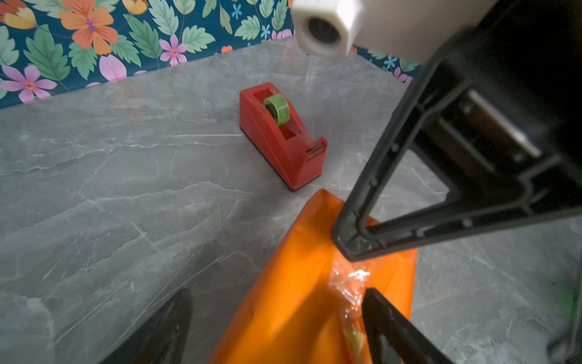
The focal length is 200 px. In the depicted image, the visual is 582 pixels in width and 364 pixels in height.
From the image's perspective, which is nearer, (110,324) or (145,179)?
(110,324)

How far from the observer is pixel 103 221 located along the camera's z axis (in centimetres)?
24.3

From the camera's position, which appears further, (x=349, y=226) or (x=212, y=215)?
(x=212, y=215)

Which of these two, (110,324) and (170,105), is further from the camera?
(170,105)

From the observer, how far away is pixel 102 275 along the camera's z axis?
0.702 ft

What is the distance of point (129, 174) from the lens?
0.282 meters

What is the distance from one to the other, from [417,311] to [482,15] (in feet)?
0.874

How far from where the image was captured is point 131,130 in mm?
324

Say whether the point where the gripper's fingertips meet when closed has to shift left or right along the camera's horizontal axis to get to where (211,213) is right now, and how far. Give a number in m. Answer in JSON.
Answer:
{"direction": "left", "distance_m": 0.092}

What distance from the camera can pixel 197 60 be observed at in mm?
455

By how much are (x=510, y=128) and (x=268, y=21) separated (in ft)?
1.993

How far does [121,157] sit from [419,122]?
360 millimetres

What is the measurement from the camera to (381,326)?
0.258 ft

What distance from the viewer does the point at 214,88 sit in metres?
0.412

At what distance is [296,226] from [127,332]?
19.8 cm

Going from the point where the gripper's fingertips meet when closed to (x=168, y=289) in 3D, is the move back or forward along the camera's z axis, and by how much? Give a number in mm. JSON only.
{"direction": "forward", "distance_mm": 119}

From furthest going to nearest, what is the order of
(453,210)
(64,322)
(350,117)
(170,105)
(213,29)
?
(213,29), (350,117), (170,105), (64,322), (453,210)

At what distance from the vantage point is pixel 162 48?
0.422 m

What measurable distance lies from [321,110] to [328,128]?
52mm

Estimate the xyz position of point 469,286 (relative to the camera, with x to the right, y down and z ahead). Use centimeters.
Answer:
(23.7, 12.3, 25.5)

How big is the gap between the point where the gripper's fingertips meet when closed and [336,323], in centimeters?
3.4

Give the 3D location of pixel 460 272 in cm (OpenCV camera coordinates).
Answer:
(23.4, 11.0, 26.5)

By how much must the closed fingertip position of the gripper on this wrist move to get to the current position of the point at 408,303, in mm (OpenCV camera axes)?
(73, 15, 22)

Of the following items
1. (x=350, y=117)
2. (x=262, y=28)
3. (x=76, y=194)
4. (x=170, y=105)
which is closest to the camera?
(x=76, y=194)

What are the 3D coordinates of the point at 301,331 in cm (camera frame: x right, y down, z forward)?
(1.0, 6.9, 10.0)

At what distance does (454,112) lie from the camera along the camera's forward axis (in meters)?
0.072

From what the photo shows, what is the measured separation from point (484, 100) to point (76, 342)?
1.050 ft
